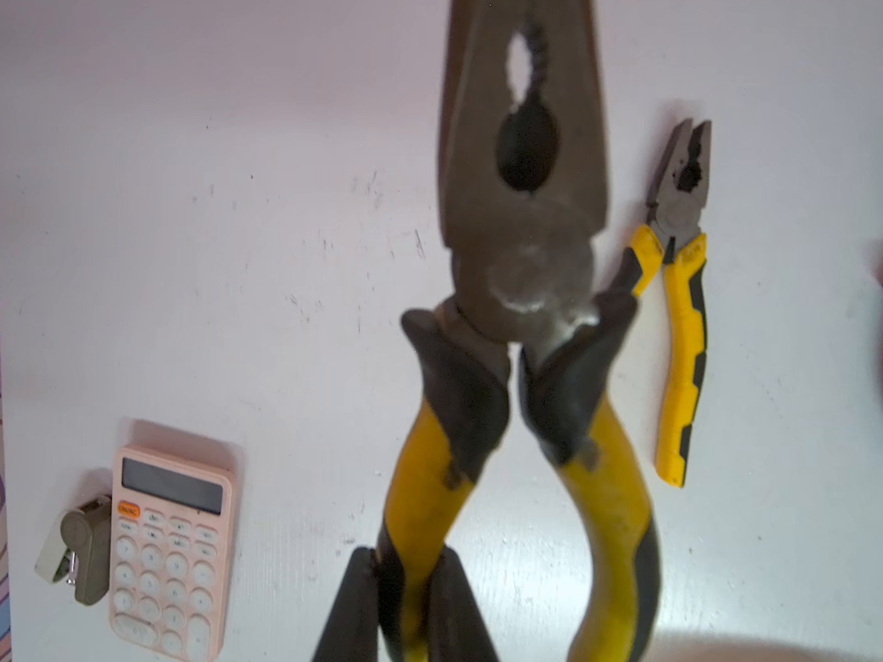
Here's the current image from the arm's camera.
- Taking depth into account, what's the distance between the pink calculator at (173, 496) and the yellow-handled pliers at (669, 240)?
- Approximately 33.0 centimeters.
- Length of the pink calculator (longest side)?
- I'd put the pink calculator at 14.0 centimeters.
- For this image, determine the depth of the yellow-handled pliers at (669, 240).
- It's roughly 21.7 centimeters from the lens.
